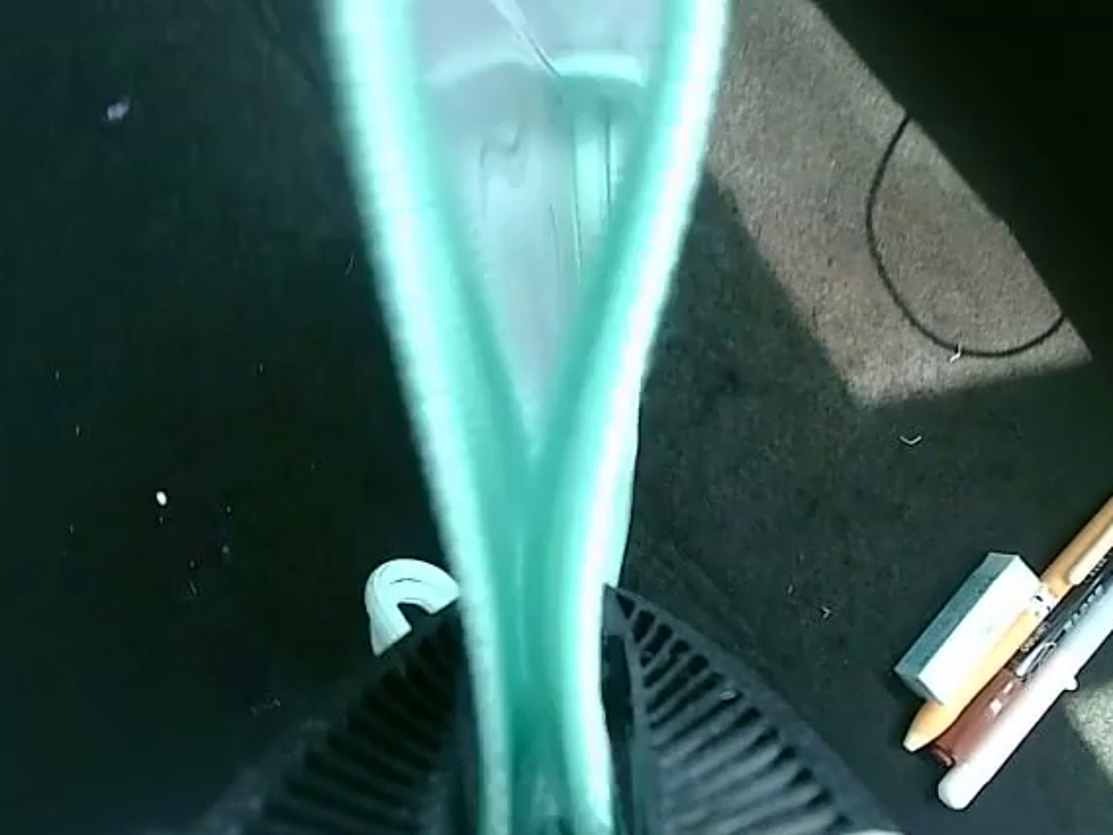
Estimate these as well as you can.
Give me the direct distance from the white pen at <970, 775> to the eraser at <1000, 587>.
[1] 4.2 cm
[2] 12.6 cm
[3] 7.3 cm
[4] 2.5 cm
3
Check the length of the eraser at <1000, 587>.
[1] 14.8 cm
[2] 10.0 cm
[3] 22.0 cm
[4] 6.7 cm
4
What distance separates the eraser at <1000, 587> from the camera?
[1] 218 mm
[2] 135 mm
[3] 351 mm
3
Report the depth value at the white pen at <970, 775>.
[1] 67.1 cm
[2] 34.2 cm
2
